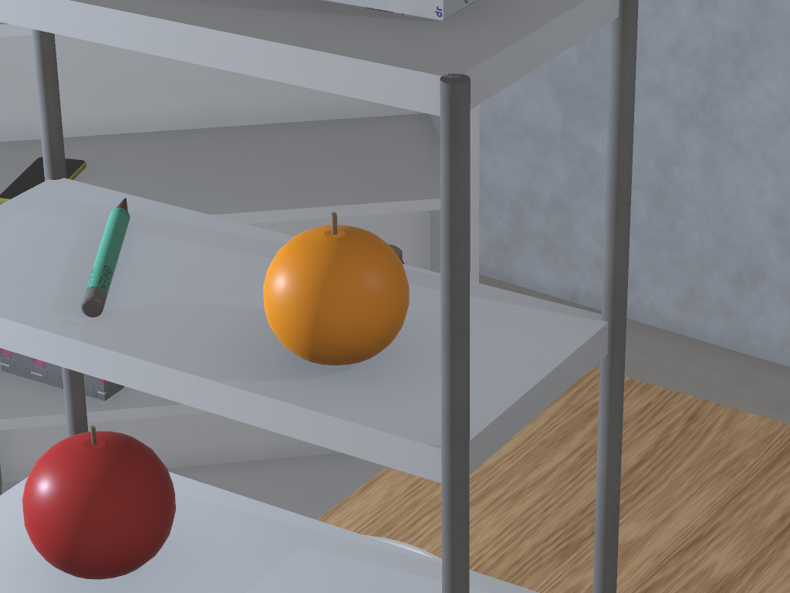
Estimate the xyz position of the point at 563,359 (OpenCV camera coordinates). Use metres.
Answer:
(0.079, 0.029, 1.035)

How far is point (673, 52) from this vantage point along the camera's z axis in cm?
365.1

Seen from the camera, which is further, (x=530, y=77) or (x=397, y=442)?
(x=530, y=77)

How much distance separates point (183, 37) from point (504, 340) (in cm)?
22.0

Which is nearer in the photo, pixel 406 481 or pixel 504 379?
pixel 504 379

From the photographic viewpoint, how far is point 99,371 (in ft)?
3.47

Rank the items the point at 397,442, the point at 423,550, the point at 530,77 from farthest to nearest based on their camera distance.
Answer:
the point at 530,77 > the point at 423,550 > the point at 397,442

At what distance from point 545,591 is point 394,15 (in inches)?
25.60

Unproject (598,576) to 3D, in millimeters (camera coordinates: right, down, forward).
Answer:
(104, 144, 1134)

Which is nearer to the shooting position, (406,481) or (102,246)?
(102,246)

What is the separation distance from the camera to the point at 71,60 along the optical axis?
10.250 ft

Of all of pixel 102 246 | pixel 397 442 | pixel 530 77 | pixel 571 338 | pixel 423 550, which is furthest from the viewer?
pixel 530 77

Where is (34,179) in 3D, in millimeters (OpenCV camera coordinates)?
(-492, -160, 3015)

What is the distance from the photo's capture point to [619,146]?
3.371 feet

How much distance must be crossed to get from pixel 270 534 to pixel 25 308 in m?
0.21

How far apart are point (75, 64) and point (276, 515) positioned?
6.491ft

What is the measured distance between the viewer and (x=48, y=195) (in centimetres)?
121.6

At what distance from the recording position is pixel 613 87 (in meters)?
1.02

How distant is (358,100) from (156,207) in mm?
2031

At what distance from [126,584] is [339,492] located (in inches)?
86.18

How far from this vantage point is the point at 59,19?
985 mm

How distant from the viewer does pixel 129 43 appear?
0.97 metres

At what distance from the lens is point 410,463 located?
97.5 centimetres
